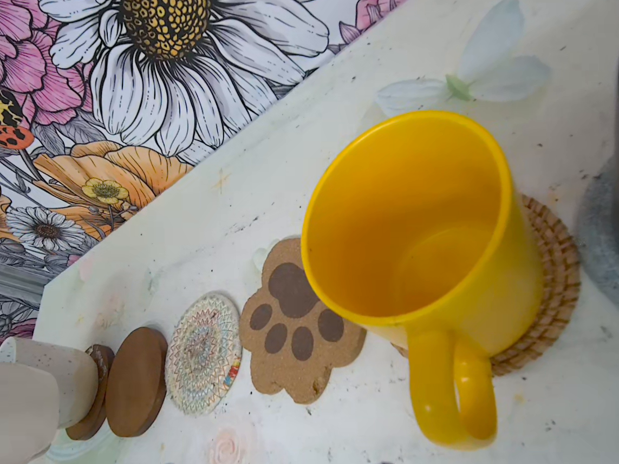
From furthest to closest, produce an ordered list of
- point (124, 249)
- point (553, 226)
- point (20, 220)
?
point (20, 220) → point (124, 249) → point (553, 226)

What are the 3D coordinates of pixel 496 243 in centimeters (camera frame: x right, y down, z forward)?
(5.6, 0.4, 11.7)

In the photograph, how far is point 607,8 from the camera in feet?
0.792

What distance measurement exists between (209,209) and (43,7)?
0.226 meters

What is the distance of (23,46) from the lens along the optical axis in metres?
0.358

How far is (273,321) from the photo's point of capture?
28.7 centimetres

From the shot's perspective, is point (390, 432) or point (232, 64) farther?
point (232, 64)

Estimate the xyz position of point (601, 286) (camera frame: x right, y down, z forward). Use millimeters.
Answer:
(136, 25, 183)

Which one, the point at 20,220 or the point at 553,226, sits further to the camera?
the point at 20,220

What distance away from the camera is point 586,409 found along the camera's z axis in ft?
0.553

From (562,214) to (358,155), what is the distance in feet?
0.390

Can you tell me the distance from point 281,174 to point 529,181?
207mm

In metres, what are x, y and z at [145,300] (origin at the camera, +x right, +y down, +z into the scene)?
(-0.204, 0.080, 0.428)

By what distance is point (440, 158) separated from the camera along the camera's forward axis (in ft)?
0.551

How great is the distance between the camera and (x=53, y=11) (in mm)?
338

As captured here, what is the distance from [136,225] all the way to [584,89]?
0.504 m

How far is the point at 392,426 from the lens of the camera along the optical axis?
0.690 feet

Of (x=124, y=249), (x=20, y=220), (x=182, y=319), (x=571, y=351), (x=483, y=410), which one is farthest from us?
(x=20, y=220)

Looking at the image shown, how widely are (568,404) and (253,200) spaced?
0.287m

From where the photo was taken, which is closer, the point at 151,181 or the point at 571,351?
the point at 571,351

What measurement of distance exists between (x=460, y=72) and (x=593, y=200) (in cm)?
12.9

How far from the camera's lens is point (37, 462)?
0.448m

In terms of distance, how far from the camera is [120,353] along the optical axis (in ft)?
1.298
